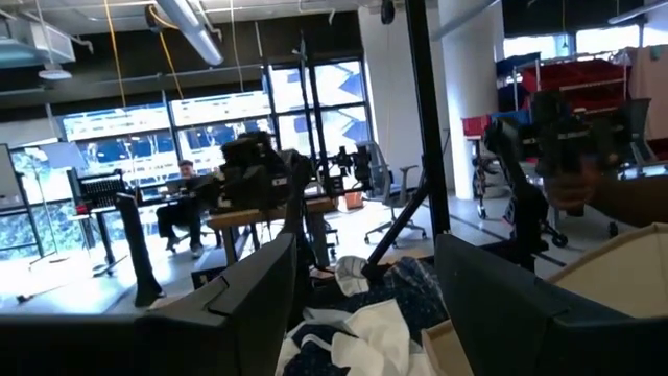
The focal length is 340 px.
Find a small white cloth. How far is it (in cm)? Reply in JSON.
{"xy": [351, 280], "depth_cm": 66.8}
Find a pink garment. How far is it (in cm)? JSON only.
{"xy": [648, 81], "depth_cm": 359.6}
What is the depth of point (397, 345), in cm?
45.8
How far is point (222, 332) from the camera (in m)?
0.05
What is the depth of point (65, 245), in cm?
397.6
